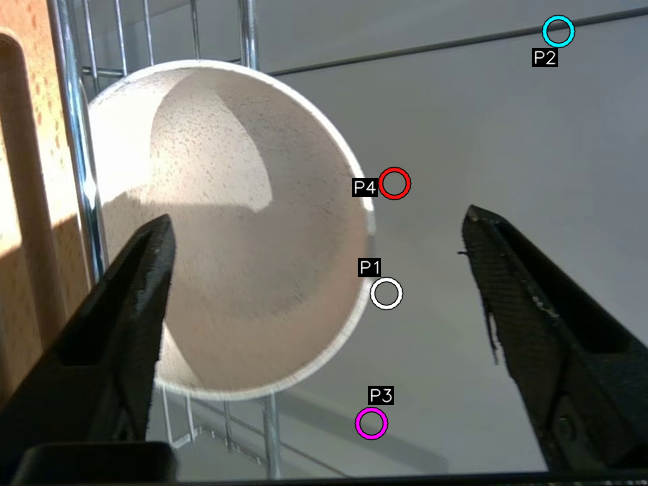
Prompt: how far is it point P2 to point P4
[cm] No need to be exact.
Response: Approximately 10 centimetres

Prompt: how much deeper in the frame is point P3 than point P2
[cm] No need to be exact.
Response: Approximately 10 centimetres

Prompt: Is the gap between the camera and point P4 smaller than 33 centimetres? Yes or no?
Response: Yes

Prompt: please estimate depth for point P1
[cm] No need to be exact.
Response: Approximately 27 centimetres

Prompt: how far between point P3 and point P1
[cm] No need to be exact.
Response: Approximately 9 centimetres

